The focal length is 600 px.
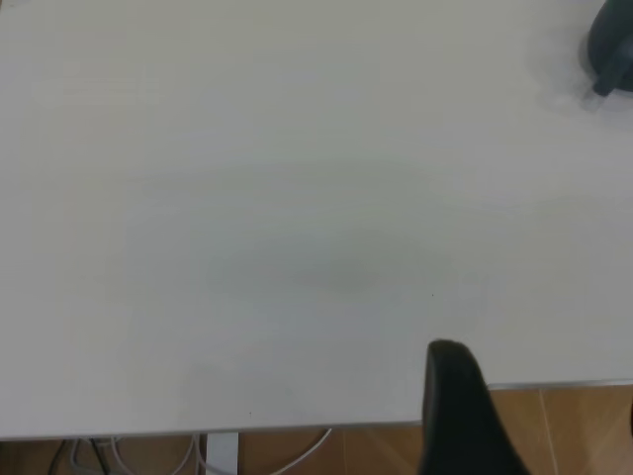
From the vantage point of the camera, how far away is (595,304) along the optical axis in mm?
477

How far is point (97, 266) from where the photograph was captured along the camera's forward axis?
0.492 metres

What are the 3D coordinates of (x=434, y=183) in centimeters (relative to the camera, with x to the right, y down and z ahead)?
(9.6, -5.3, 52.4)

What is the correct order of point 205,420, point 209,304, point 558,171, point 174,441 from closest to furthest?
point 205,420
point 209,304
point 558,171
point 174,441

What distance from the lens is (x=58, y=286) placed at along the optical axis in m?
0.485

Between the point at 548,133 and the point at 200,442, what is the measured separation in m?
0.933

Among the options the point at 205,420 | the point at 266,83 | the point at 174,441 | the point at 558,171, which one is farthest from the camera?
the point at 174,441

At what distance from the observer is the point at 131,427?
1.444 ft

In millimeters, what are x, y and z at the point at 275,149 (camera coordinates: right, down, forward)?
(-43, -85, 539)

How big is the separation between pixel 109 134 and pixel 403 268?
0.944ft

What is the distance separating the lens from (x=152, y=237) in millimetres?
503

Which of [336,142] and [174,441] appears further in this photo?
[174,441]

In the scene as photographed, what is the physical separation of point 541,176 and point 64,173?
412 mm

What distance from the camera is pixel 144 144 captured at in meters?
0.541

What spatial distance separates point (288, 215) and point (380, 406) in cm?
17.4

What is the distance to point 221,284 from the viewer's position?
0.485 m

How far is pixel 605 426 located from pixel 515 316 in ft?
3.100

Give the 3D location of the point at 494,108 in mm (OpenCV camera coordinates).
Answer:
(156, -125, 557)

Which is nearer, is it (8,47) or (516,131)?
(516,131)

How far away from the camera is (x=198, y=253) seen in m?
0.497

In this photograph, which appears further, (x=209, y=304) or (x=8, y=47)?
(x=8, y=47)

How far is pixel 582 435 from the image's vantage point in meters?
1.245

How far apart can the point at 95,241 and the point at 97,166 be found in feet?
0.241
